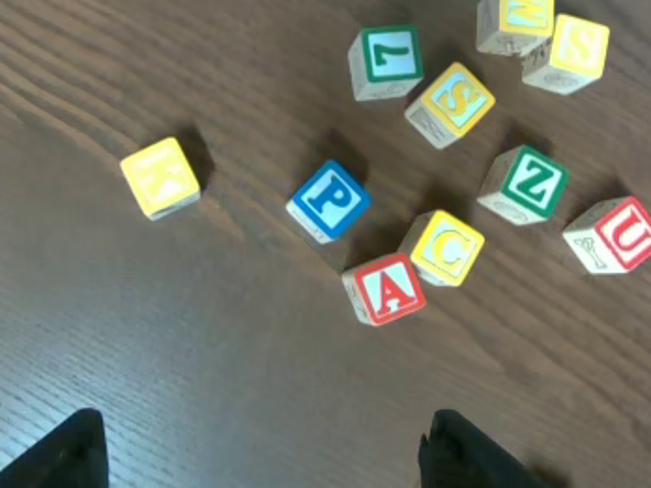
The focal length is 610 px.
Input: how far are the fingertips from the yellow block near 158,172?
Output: 0.221 metres.
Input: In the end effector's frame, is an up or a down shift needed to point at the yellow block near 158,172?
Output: Down.
